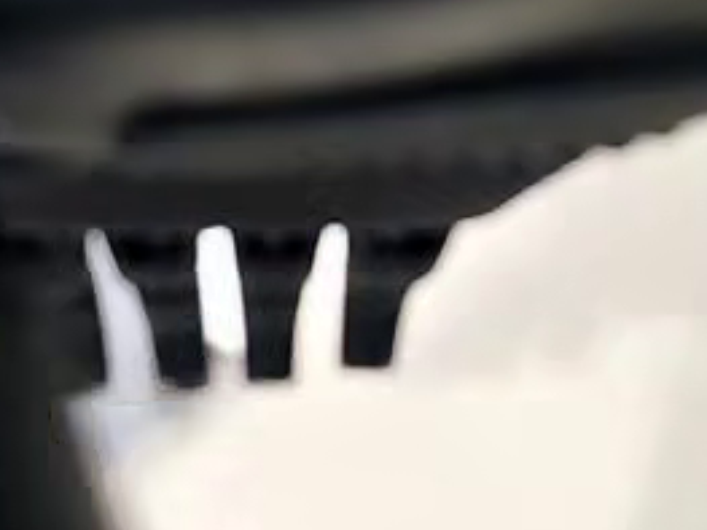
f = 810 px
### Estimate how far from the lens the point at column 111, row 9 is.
The distance between the lens and the point at column 111, row 9 is 4.7 centimeters.

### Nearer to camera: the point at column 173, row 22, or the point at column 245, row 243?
Between the point at column 173, row 22 and the point at column 245, row 243, the one closer to the camera is the point at column 173, row 22.

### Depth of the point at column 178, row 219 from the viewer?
From the viewpoint of this photo, the point at column 178, row 219 is 7.3 centimeters away.

